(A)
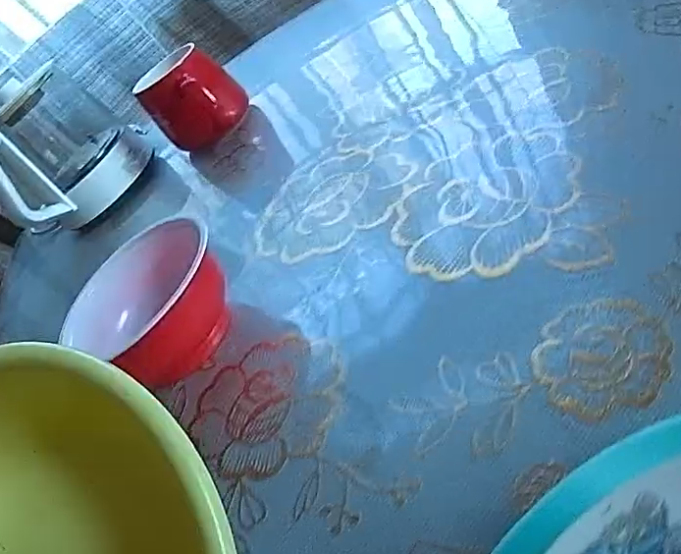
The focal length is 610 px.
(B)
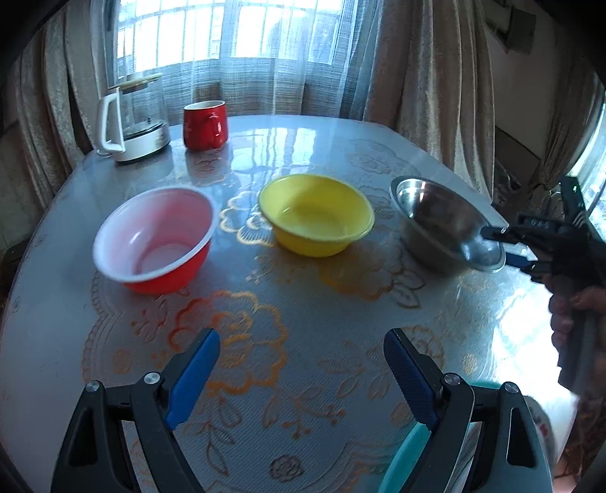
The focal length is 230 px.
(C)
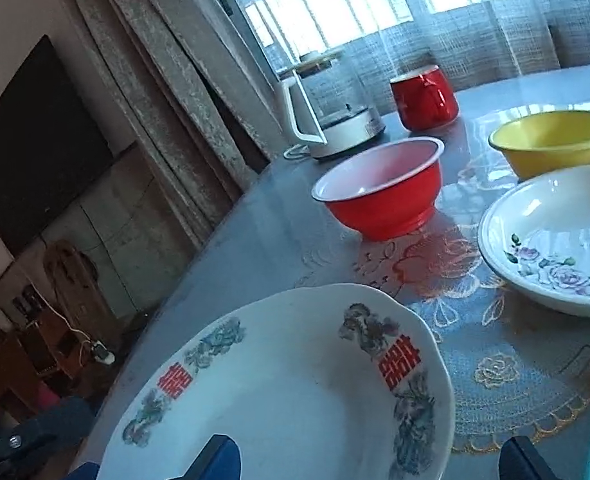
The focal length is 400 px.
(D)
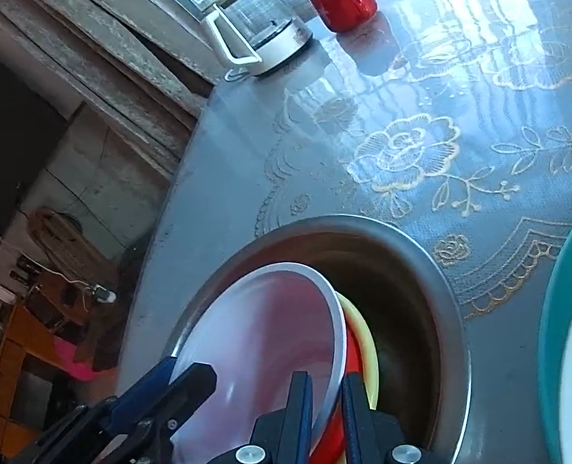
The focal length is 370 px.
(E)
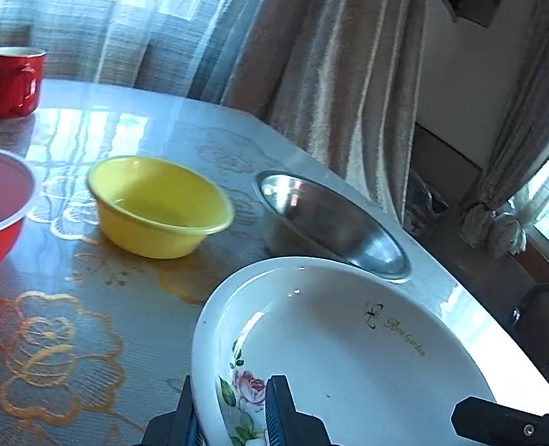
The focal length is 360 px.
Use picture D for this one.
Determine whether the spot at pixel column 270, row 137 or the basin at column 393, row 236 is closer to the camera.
Should be the basin at column 393, row 236.
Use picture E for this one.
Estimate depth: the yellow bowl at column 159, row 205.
Roughly 30.1 cm from the viewpoint.
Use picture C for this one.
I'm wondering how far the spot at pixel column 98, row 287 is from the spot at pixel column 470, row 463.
183.9 cm
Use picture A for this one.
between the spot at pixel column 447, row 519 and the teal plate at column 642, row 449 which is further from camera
It's the spot at pixel column 447, row 519.
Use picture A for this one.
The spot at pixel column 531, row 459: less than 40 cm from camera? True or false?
True.
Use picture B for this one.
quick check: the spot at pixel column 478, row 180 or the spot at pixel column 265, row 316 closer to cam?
Should be the spot at pixel column 265, row 316.
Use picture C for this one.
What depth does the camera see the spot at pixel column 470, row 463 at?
12.4 cm or so.
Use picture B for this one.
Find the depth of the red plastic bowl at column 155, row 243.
It's about 20.4 cm away.
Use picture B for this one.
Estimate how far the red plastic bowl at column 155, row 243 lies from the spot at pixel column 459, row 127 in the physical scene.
roughly 115.8 cm
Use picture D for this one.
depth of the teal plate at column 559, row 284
That's 12.2 cm.
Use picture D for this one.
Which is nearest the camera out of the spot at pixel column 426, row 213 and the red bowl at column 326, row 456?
The nearer one is the red bowl at column 326, row 456.
